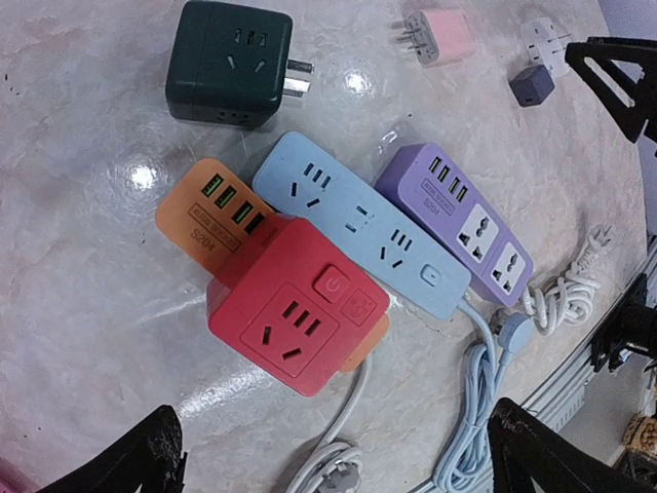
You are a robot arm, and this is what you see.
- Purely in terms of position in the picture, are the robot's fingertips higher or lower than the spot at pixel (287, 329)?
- Lower
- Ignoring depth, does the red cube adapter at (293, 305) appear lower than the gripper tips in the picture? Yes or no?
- No
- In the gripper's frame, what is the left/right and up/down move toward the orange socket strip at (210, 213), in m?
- Left: 0.063 meters, up: 0.022 meters
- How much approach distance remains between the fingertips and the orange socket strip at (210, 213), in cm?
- 11.1 centimeters
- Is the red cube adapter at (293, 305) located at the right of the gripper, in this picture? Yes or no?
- No
